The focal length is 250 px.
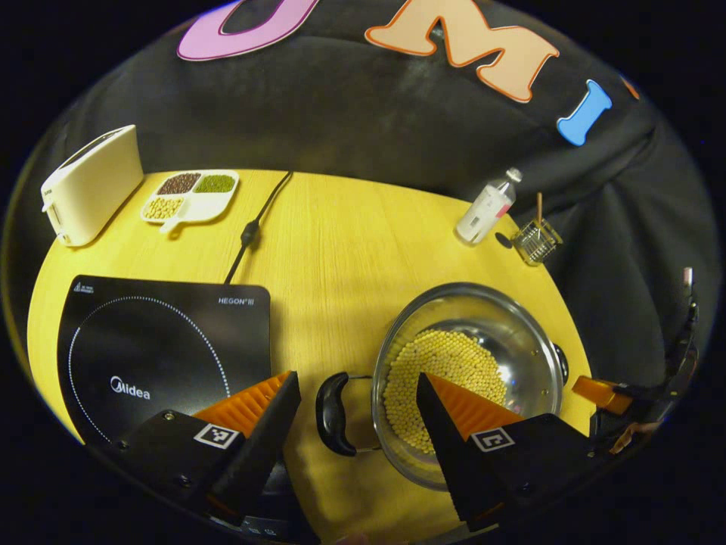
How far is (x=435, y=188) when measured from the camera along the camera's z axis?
1.638 feet

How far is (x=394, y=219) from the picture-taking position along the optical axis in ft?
1.334

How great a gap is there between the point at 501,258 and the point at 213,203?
1.734 ft

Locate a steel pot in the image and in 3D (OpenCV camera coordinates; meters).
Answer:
(527, 341), at (0.204, 0.095, 0.238)

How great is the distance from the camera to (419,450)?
0.164m

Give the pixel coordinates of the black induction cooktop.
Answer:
(156, 341)

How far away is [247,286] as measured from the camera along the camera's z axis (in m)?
0.195

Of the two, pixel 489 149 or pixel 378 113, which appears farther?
pixel 489 149

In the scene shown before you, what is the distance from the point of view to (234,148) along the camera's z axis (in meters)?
0.346

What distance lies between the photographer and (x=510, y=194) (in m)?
0.328

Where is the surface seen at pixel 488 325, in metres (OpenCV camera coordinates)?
(0.153, 0.072, 0.260)

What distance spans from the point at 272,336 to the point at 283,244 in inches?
5.52

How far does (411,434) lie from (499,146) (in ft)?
1.876

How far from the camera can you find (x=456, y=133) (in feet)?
1.222

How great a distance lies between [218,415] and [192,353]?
9.1 cm

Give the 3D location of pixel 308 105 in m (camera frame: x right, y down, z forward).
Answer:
(-0.089, -0.313, 0.301)

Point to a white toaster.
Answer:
(92, 185)

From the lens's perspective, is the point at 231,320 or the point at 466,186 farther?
the point at 466,186

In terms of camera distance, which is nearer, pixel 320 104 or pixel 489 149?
pixel 320 104

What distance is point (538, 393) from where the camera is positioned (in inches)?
7.90
